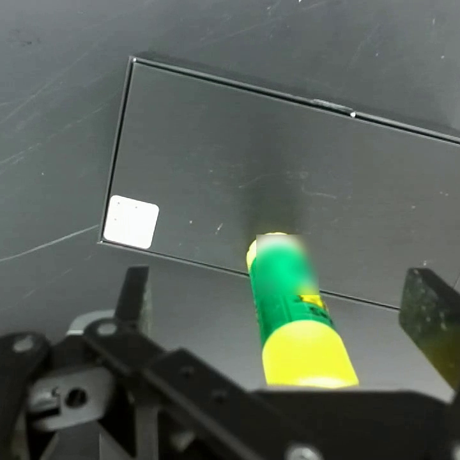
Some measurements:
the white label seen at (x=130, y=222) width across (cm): 2.7
